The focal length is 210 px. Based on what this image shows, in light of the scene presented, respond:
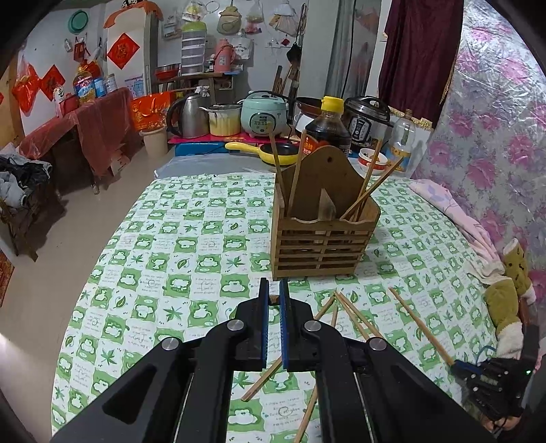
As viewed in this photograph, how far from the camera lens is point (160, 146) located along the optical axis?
1646 mm

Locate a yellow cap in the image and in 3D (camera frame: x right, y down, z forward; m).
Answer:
(332, 104), at (0.085, -0.186, 0.257)

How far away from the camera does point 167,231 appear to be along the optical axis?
0.393 m

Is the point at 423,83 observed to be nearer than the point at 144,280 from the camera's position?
No

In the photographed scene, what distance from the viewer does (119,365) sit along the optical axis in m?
0.178

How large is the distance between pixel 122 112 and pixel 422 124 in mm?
2206

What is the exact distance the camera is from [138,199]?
489 millimetres

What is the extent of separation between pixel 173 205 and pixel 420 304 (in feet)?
1.900

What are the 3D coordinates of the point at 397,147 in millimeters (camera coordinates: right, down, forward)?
(504, -349, 699)

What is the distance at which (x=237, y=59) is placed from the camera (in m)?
1.597

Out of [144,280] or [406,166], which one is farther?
[406,166]

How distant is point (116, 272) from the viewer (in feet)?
0.975

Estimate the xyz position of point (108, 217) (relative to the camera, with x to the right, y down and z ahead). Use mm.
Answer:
(-1151, -103, 1127)

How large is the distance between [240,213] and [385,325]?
1.183 feet

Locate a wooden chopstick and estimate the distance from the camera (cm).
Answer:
[262, 381], 20.5 cm

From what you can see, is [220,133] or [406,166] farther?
[220,133]

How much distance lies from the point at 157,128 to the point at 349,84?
6.076 ft

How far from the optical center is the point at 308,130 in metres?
0.285

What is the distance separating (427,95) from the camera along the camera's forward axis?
0.548 metres
